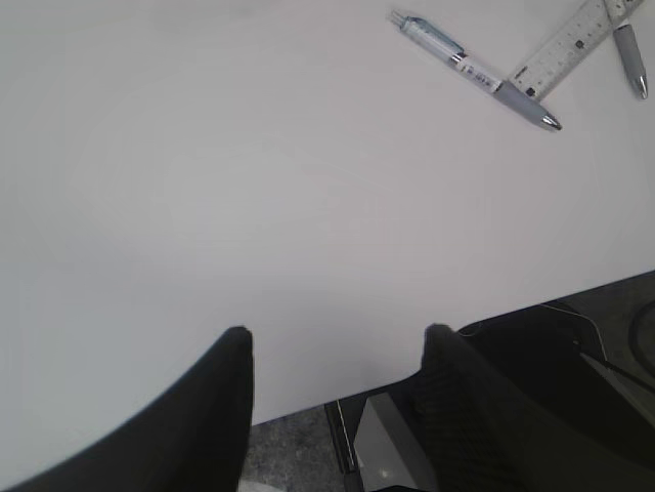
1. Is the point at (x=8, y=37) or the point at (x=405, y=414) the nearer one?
the point at (x=8, y=37)
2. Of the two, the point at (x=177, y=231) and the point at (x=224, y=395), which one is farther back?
the point at (x=177, y=231)
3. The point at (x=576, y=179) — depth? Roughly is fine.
~374mm
